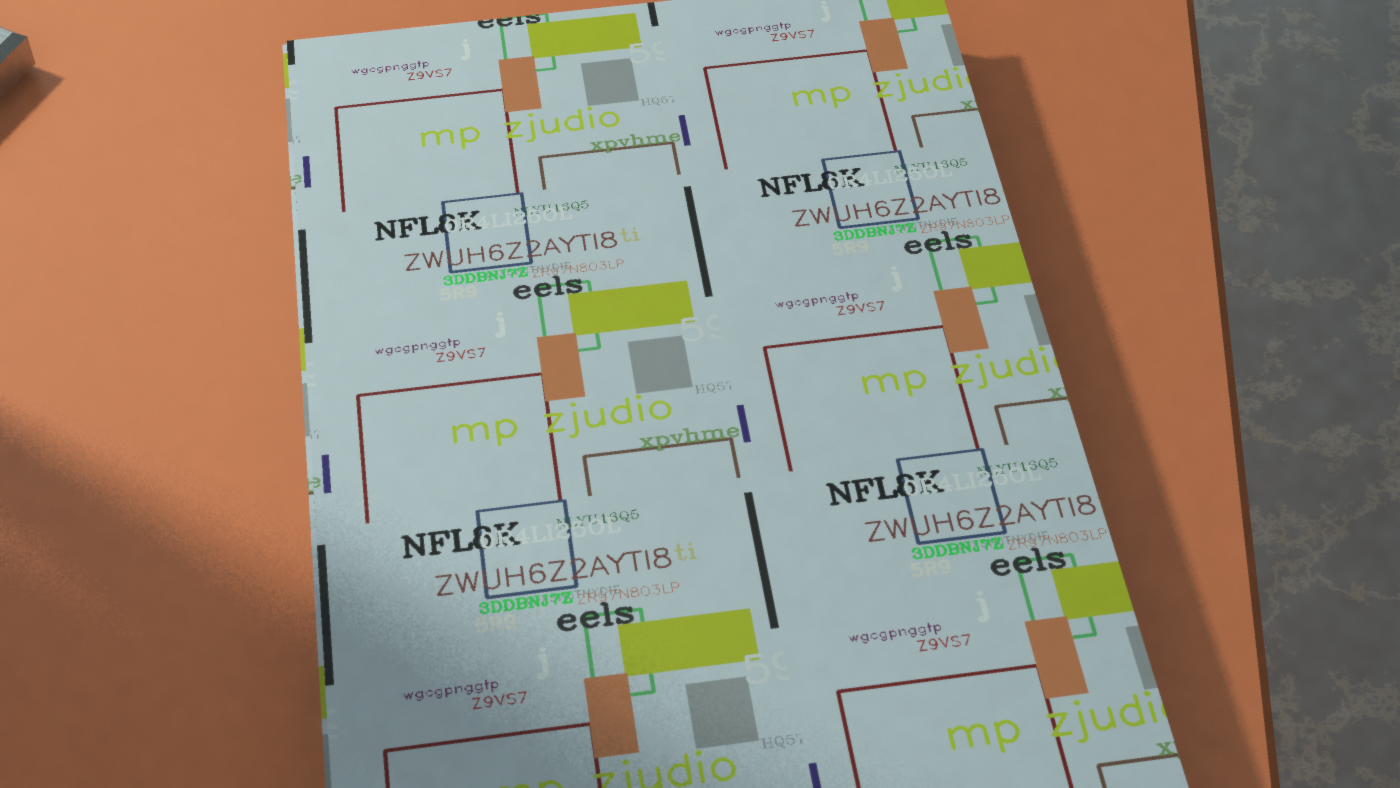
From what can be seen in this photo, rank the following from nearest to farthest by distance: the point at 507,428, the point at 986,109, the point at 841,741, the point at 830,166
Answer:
the point at 841,741 → the point at 507,428 → the point at 830,166 → the point at 986,109

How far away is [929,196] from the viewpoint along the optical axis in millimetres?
481

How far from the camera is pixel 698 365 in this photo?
45.4 cm

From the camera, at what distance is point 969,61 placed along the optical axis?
533 millimetres

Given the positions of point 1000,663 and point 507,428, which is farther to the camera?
point 507,428

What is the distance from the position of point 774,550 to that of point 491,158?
0.363ft

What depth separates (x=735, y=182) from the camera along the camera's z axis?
48.4 cm

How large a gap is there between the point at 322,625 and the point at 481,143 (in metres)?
0.118

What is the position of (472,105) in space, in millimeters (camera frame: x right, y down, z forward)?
(-47, -59, 498)

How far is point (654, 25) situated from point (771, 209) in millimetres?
58

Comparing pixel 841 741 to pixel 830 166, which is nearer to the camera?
pixel 841 741

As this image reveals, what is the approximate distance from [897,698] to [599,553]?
2.32 inches

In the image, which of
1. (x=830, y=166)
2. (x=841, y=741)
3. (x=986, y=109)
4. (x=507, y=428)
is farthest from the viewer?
(x=986, y=109)

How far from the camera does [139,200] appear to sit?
0.509 metres

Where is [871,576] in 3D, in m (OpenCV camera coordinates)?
(0.030, 0.032, 0.424)

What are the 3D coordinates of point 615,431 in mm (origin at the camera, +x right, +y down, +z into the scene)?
(-15, 7, 445)

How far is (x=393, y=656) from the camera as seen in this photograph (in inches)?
16.33

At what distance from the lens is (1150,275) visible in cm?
49.4

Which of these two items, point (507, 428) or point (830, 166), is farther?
point (830, 166)

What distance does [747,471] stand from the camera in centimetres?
43.9

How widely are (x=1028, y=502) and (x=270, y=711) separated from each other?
140 mm

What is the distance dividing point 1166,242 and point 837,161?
0.233 feet

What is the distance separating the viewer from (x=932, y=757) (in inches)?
15.82
